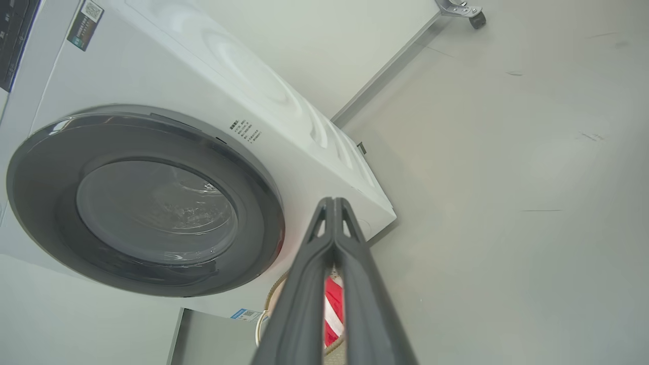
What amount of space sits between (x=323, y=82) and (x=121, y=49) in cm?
77.9

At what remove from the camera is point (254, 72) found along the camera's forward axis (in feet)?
2.00

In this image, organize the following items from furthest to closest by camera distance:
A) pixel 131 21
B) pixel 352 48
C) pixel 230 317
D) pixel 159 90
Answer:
pixel 352 48
pixel 230 317
pixel 159 90
pixel 131 21

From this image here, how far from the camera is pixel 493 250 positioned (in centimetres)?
46.1

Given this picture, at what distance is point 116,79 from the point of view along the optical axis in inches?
14.00

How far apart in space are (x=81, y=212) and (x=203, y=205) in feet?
0.71

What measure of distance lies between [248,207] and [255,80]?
29.6cm

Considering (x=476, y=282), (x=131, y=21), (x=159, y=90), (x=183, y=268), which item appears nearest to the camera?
(x=131, y=21)

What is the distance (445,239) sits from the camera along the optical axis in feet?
1.78

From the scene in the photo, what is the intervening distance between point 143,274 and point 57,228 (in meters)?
0.20

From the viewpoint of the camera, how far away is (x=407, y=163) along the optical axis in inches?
29.31

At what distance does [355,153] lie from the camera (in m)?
0.84

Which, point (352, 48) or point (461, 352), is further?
point (352, 48)

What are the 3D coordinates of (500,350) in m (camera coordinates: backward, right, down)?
(-0.381, 0.282, 0.236)

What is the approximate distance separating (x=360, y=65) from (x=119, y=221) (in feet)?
3.11

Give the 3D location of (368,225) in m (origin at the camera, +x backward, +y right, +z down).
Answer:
(-0.629, 0.113, 0.060)

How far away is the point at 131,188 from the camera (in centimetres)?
49.2

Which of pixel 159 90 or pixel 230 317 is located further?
pixel 230 317

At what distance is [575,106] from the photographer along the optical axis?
1.532ft

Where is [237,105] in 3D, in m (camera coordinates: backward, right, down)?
(-0.406, -0.141, -0.159)

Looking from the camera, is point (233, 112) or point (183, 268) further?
point (183, 268)

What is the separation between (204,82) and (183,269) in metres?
0.45

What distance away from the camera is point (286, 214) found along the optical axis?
55.4 cm
